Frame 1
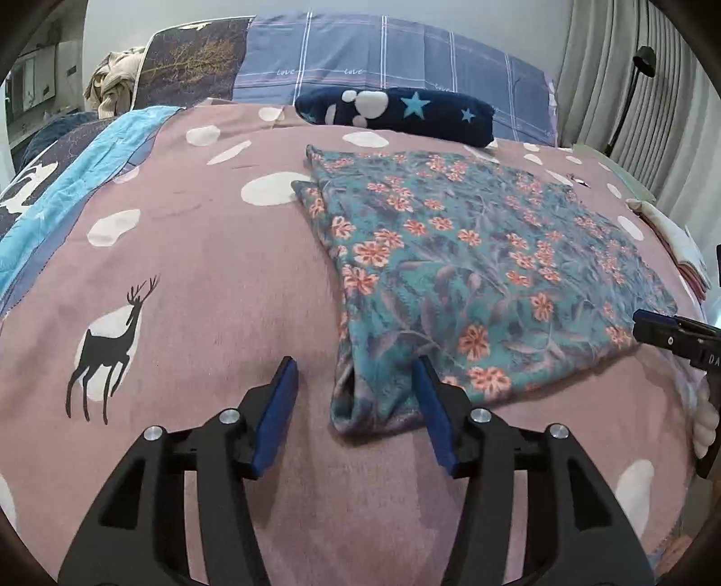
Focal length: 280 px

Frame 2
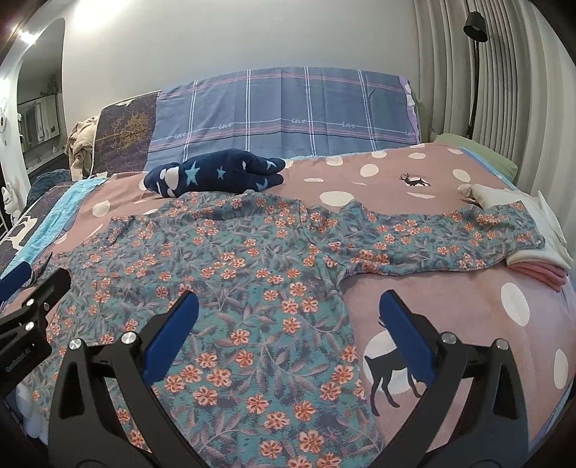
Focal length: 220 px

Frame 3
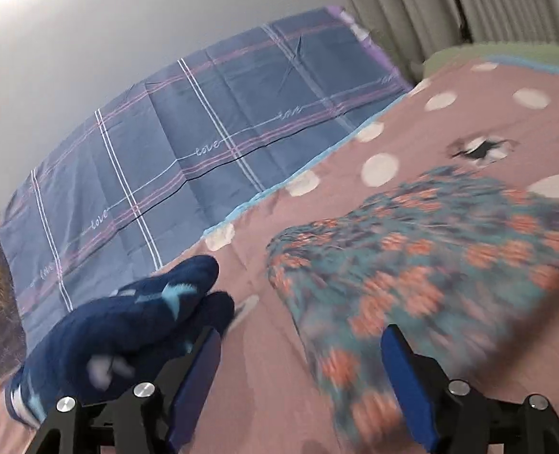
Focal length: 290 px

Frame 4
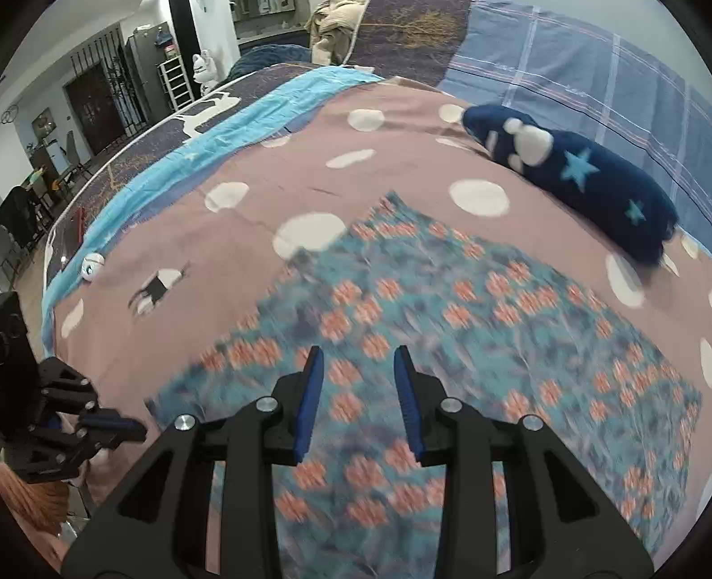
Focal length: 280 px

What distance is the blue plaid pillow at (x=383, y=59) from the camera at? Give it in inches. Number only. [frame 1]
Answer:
30.7
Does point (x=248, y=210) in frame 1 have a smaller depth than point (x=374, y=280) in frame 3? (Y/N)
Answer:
N.
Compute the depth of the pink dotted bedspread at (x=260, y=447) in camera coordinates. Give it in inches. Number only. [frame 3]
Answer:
5.1
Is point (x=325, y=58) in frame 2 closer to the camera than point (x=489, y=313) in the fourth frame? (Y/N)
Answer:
N.
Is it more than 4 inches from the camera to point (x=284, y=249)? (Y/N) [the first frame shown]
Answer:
Y.
